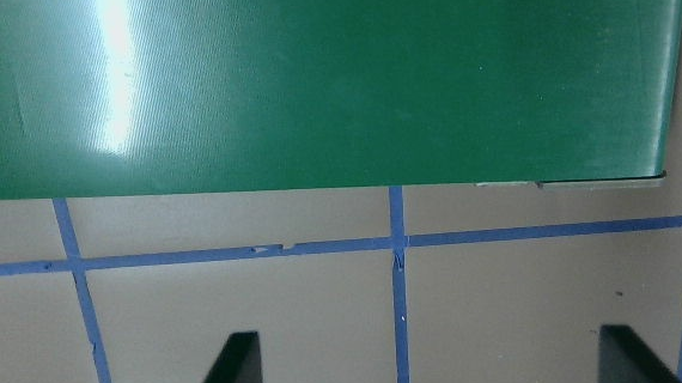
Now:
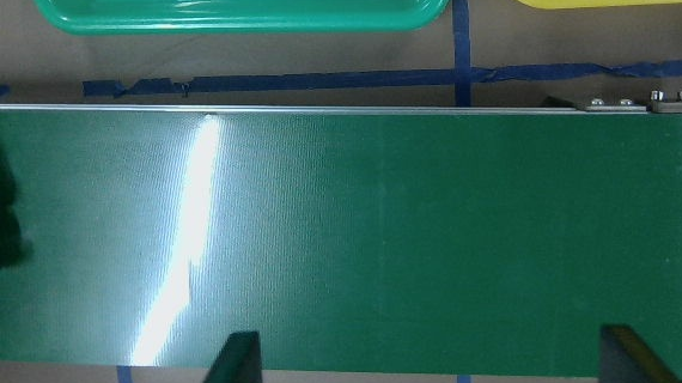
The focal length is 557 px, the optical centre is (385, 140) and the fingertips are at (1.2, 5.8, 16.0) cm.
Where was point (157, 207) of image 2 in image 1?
[73, 35]
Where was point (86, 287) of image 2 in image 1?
[9, 124]
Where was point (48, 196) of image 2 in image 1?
out of view
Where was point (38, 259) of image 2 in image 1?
out of view
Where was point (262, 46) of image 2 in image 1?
out of view
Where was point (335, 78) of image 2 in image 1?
out of view
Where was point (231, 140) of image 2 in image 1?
out of view
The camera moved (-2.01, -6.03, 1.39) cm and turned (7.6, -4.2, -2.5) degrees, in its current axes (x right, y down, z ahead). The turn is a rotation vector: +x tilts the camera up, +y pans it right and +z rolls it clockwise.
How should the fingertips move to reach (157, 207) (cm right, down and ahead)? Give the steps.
In image 1: (73, 35)
Lens distortion: small
With the camera's turn undone = (73, 35) rotated by (-7.6, 4.2, 2.5) degrees = (132, 101)
Disparity in y = 101 − 207 = -106 px
Pixels from centre = 101 − 140 = -39 px
Depth = (focal length × move down − pixels from centre × move ahead) / disparity = (557 × (-6.03) − (-39) × 1.39) / (-106) = (-3358.71 − (-54.21)) / (-106) = -3304.5 / (-106) = 31.2 cm
Right of the camera = (x − centre x) × depth / focal length = (157 − 385) × 31.2 / 557 = -12.8 cm
Down from the camera = (y − centre y) × depth / focal length = (207 − 140) × 31.2 / 557 = 3.8 cm
From the fingertips = (right, down, depth) − fingertips = (-12.8, 3.8, 31.2) − (1.2, 5.8, 16.0) = (-14.0, -2.0, 15.2) cm
Between the fingers? no
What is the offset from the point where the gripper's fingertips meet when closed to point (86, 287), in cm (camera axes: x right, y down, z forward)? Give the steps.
In image 1: (9, 124)
Lens distortion: small
With the camera's turn undone = (9, 124) rotated by (-7.6, 4.2, 2.5) degrees = (64, 182)
Disparity in y = 182 − 287 = -105 px
Pixels from centre = 182 − 140 = 42 px
Depth = (focal length × move down − pixels from centre × move ahead) / disparity = (557 × (-6.03) − 42 × 1.39) / (-105) = (-3358.71 − 58.38) / (-105) = -3417.09 / (-105) = 32.5 cm
Right of the camera = (x − centre x) × depth / focal length = (86 − 385) × 32.5 / 557 = -17.4 cm
Down from the camera = (y − centre y) × depth / focal length = (287 − 140) × 32.5 / 557 = 8.6 cm
From the fingertips = (right, down, depth) − fingertips = (-17.4, 8.6, 32.5) − (1.2, 5.8, 16.0) = (-18.6, 2.8, 16.5) cm
Between the fingers? no
